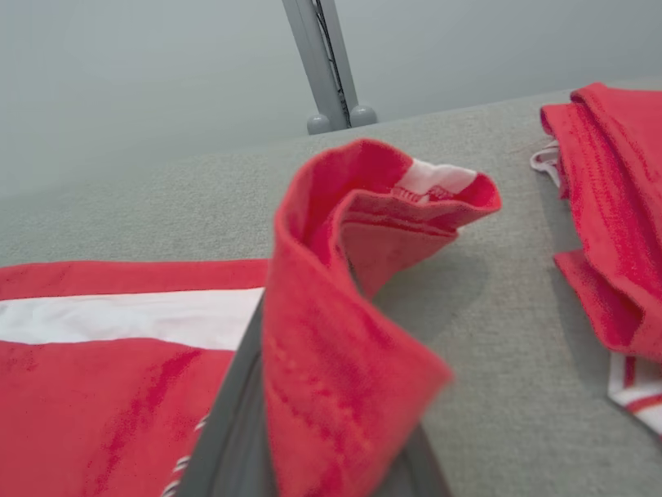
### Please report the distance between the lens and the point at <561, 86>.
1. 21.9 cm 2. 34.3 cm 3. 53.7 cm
3

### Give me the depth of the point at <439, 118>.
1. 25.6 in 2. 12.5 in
2

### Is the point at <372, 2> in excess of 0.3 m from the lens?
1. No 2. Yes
2

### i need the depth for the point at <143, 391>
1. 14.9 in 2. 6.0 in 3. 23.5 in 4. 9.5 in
2

